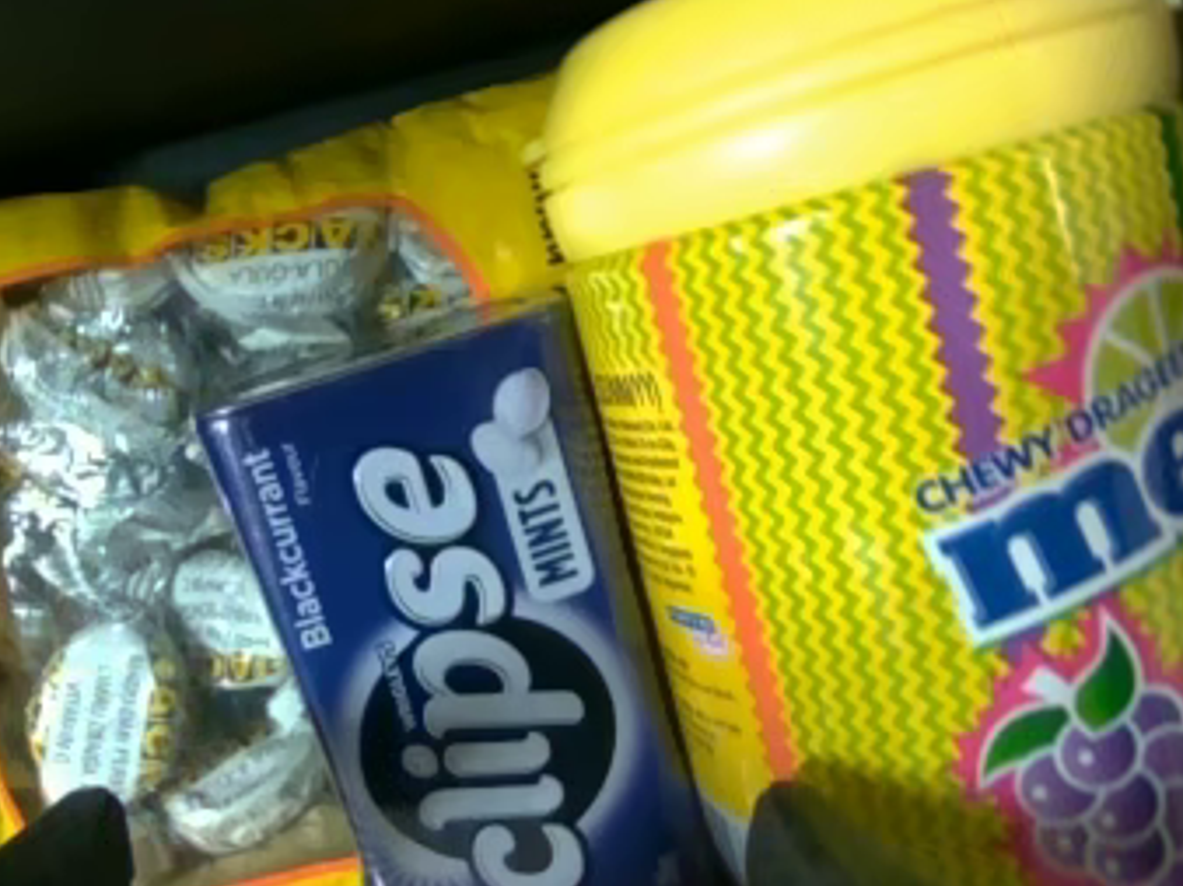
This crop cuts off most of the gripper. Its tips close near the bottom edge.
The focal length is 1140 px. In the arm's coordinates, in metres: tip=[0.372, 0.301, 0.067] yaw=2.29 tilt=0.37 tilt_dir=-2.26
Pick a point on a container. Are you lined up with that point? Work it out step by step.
Container: at (880, 218)
Going straight down, the gripper lands at: (436, 786)
Gap right in the image ≈ 0.035 m
Gap up in the image ≈ 0.054 m
Image right, in the arm's axes = (cos(yaw), sin(yaw)) = (cos(2.29), sin(2.29)) = (-0.659, 0.752)
Image up, in the arm's axes = (-sin(yaw), cos(yaw)) = (-0.752, -0.659)
Move = gap right × image right + gap up × image up = 0.035 × (-0.659, 0.752) + 0.054 × (-0.752, -0.659) = (-0.064, -0.009) m
New position = tip + move = (0.372, 0.301) + (-0.064, -0.009) = (0.308, 0.292) m
Length of the move = √((-0.064)² + (-0.009)²) = 0.065 m
Lined up (within 0.02 m)? 0.065 ≥ 0.02, so no
